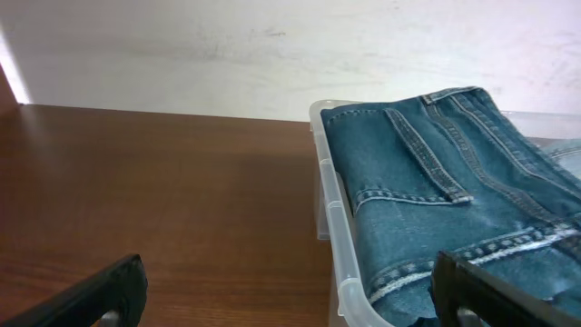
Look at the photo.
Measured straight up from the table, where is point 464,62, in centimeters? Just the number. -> 14.3
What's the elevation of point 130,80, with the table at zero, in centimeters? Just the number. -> 6.6
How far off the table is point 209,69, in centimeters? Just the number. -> 9.7
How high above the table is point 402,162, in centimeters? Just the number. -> 13.1
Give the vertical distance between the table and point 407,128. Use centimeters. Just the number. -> 13.9
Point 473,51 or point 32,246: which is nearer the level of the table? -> point 32,246
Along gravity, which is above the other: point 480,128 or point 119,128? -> point 480,128
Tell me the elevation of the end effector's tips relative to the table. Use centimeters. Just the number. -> 17.2
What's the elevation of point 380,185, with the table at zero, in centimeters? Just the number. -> 13.1
